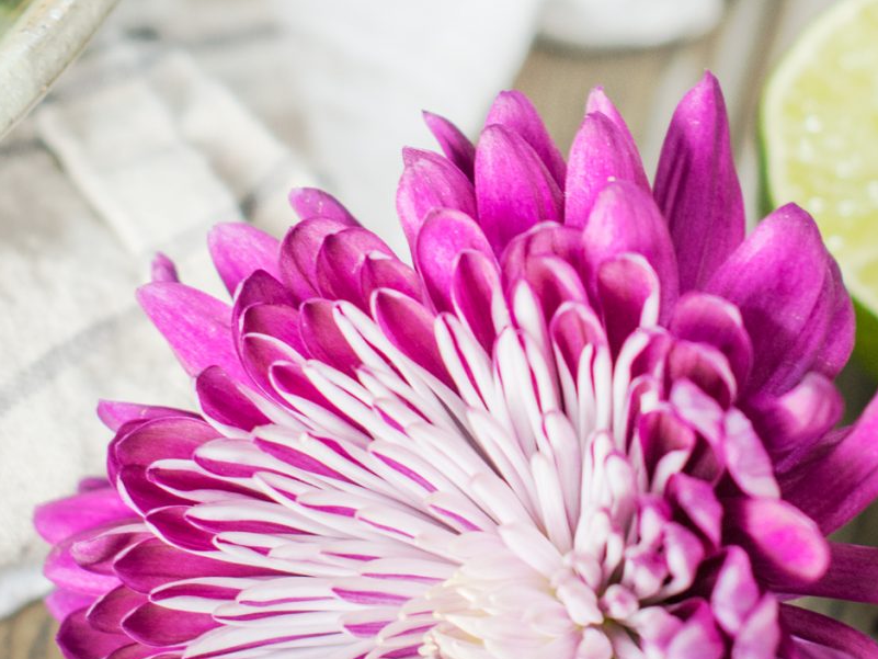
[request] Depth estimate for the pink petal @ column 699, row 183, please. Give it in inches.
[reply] 9.9 inches
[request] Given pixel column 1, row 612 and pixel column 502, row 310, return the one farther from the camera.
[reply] pixel column 1, row 612
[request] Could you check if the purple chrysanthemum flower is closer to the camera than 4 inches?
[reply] no
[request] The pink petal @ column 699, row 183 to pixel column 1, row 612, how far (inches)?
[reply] 3.6 inches
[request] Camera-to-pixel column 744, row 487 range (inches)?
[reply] 9.1 inches
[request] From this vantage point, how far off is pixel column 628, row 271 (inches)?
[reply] 9.4 inches
